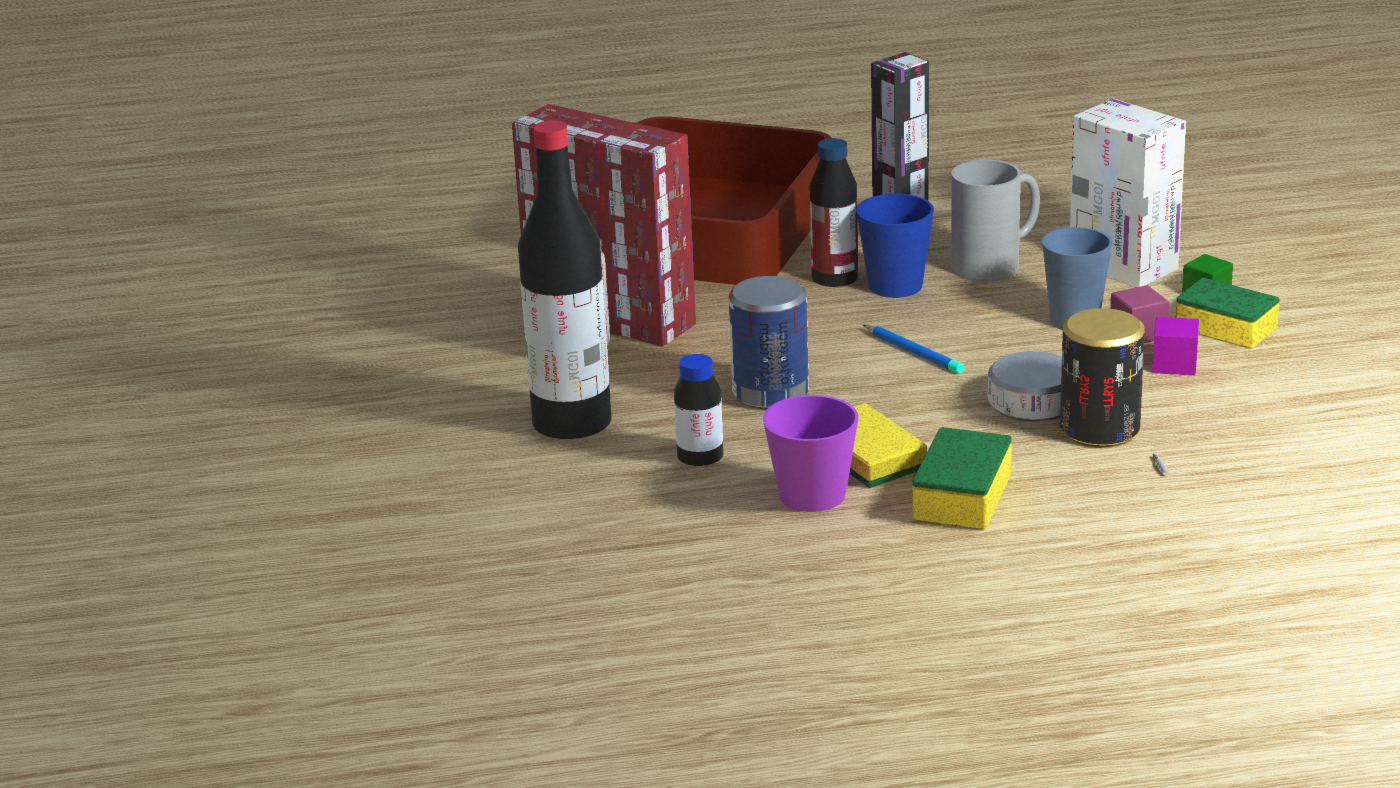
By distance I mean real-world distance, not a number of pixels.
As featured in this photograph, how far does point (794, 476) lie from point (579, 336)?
0.841ft

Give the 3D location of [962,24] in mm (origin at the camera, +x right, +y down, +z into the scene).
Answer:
(347, -488, 3355)

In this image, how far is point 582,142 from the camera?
2.504 meters

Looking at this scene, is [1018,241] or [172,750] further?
[1018,241]

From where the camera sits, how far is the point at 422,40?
3387 mm

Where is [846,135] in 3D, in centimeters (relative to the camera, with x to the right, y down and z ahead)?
(17.5, -30.9, 303.2)

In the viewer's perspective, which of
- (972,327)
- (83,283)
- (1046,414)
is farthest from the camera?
(83,283)

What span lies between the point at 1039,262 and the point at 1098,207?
9.9 centimetres

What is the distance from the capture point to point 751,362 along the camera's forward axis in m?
2.408

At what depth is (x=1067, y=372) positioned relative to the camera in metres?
2.324

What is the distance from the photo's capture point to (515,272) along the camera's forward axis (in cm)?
272.9

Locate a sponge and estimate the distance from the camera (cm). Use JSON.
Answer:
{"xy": [883, 449], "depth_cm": 230.1}

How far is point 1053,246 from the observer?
8.385 feet

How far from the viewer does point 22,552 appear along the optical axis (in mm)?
2253

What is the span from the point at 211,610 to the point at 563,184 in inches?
19.51

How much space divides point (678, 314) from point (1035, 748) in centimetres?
77.5

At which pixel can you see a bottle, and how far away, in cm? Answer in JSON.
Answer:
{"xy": [563, 300], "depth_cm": 232.8}

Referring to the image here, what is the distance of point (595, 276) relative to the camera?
2.337 m

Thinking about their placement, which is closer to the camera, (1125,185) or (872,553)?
(872,553)
